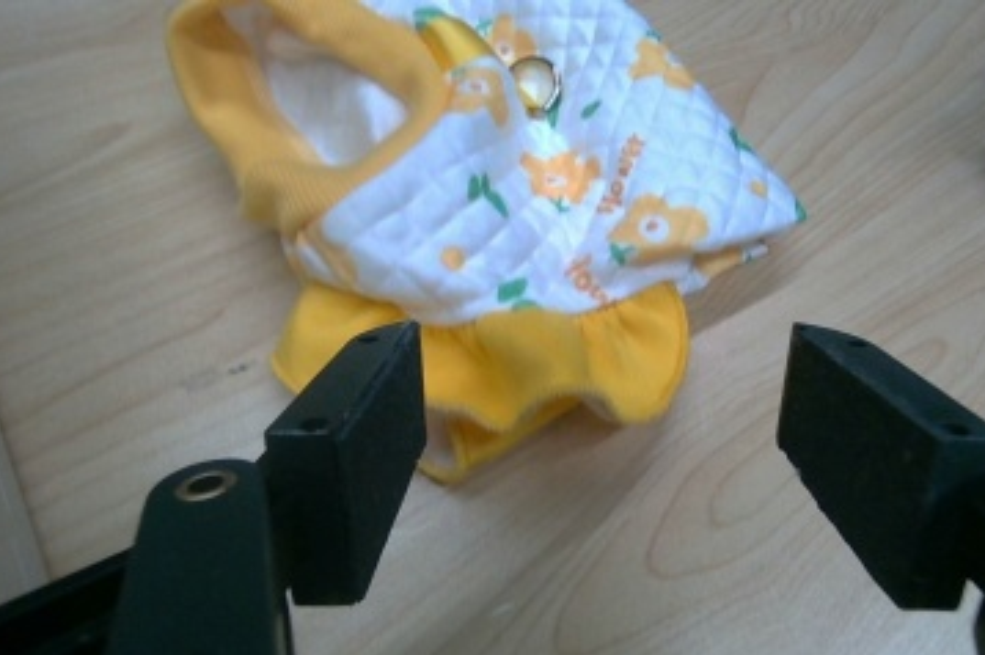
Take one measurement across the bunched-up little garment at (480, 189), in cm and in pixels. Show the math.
Actual size ≈ 14.0 cm
Endpoints: (286, 255), (716, 110)
Size in pixels = √((716 - 286)² + (255 - 110)²) = 454 px
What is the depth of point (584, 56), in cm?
21.4
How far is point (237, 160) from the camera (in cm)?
18.0
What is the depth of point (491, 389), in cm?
14.3
